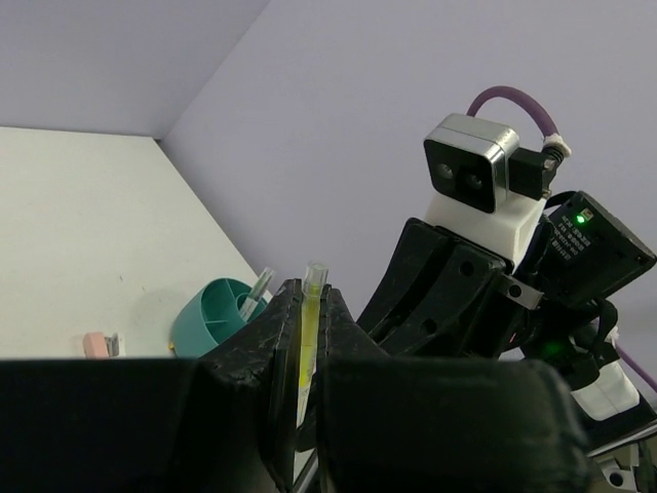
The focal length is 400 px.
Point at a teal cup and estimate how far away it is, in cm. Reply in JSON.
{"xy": [213, 329], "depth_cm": 57.1}
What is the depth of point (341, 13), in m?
0.741
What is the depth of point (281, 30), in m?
0.783
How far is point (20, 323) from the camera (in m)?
0.458
